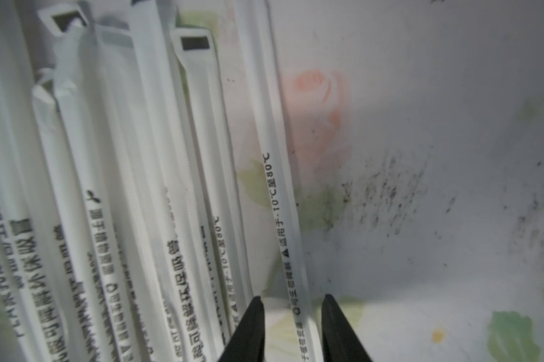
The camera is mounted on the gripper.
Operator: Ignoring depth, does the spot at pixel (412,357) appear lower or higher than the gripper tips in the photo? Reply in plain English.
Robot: In the photo, the spot at pixel (412,357) appears lower than the gripper tips.
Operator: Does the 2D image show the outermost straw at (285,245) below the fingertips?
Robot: No.
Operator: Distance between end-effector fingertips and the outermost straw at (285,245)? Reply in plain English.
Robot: The Euclidean distance from the gripper fingertips to the outermost straw at (285,245) is 0.9 in.
